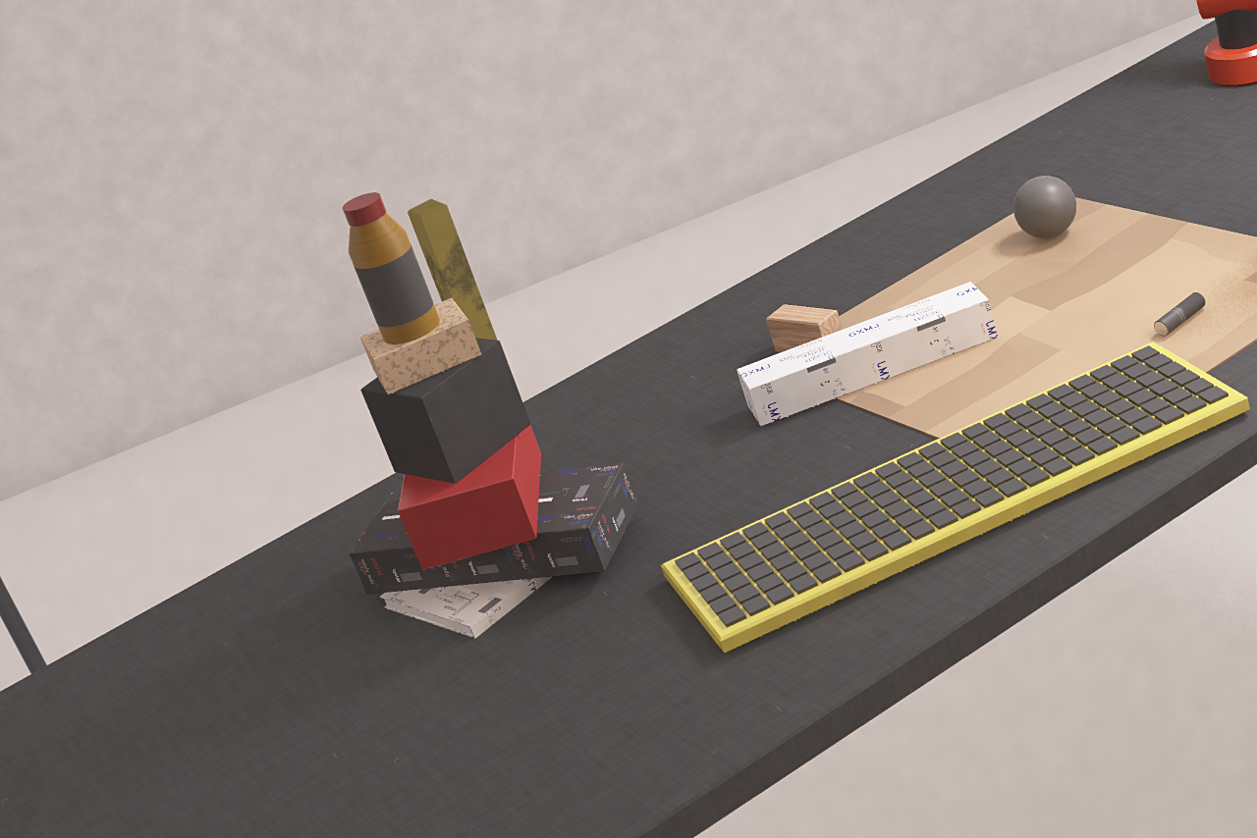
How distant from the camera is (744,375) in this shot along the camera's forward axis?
1754mm

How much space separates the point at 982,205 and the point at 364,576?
732mm

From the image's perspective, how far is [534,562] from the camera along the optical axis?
63.46 inches

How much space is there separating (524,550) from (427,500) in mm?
90

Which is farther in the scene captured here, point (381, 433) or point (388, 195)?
point (388, 195)

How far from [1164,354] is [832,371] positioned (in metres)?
0.277

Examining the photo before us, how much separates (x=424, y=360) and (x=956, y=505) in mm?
412

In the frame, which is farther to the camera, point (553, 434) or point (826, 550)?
point (553, 434)

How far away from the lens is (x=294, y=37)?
433.5 cm

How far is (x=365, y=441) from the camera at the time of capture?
13.860 ft

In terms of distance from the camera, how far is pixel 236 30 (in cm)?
429.7

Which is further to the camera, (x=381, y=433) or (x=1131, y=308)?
(x=1131, y=308)

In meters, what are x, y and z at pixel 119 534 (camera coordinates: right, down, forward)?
(-1.032, 0.234, 4.195)

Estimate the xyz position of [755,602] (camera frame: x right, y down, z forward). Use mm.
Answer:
(91, 132, 1479)

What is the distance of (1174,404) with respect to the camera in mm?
1545

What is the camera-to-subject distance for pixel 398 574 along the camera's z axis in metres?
1.659

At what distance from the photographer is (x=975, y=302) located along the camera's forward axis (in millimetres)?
1741
